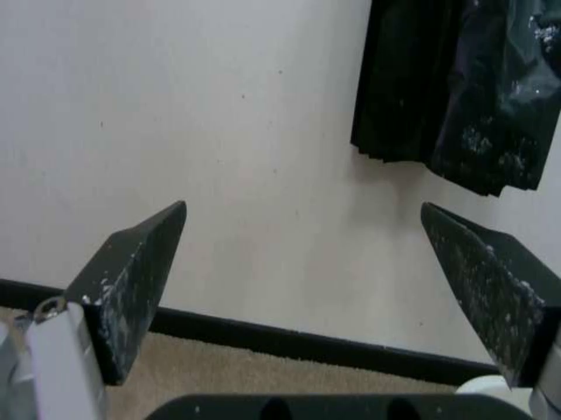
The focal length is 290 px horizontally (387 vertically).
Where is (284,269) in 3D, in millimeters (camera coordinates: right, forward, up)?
(11, 591, -91)

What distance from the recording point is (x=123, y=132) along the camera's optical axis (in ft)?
1.685

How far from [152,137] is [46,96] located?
18.8 cm

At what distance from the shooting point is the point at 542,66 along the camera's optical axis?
37.7 centimetres

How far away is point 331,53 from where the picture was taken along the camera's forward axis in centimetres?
46.7

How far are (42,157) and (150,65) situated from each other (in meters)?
0.255

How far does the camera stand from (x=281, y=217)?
55.6 centimetres

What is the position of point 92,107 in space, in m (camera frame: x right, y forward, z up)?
(-0.331, 0.502, 0.137)

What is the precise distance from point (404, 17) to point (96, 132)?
530 mm

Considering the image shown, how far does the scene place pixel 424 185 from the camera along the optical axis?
1.749 ft

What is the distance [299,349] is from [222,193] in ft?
1.045

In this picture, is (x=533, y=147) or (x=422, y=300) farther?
(x=422, y=300)

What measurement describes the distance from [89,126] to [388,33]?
516 mm

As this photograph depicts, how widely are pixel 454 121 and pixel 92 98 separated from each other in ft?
1.923

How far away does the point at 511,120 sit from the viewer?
1.275 ft

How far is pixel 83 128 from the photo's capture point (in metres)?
0.513

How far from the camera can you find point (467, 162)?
41.2 centimetres

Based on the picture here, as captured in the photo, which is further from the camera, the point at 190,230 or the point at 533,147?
the point at 190,230

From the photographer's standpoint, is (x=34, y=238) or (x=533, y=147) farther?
(x=34, y=238)

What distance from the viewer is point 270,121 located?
503 mm

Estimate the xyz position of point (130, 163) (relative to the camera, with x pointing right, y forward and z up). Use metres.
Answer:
(-0.277, 0.529, 0.066)
